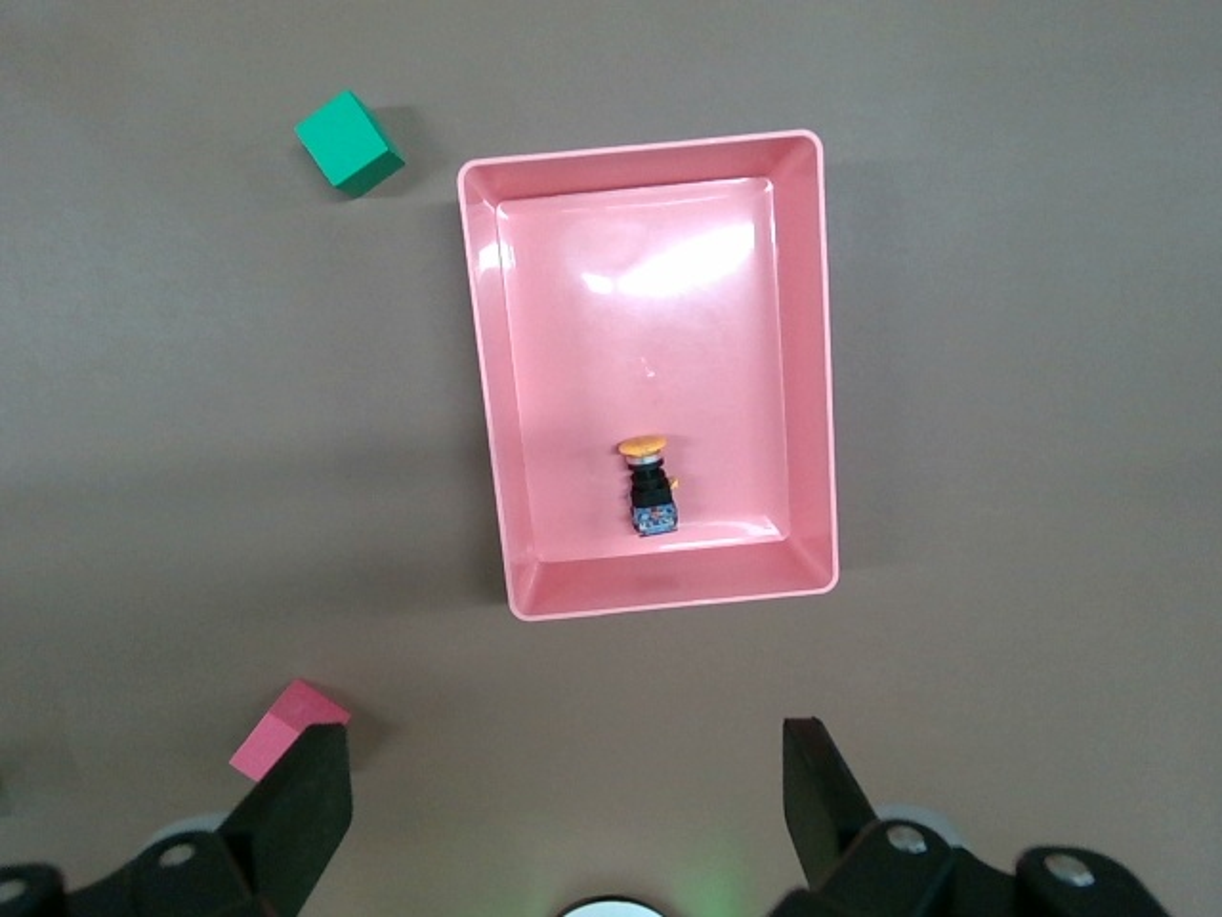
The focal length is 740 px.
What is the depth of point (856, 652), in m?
0.648
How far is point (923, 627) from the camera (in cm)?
64.5
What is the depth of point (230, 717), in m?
0.654
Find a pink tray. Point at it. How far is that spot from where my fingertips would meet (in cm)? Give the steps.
Where the fingertips would meet: pixel (566, 730), depth: about 16.4 cm
Pink tray: pixel (652, 277), depth: about 58.7 cm
Ahead = object depth - fingertip depth = 58.7 - 16.4 = 42.3 cm
Right of the fingertips: about 4.0 cm
Down from the fingertips: about -20.5 cm
Straight-line distance = sqrt(ahead^2 + right^2 + down^2) = sqrt(42.3^2 + 4.0^2 + (-20.5)^2) = 47.2 cm
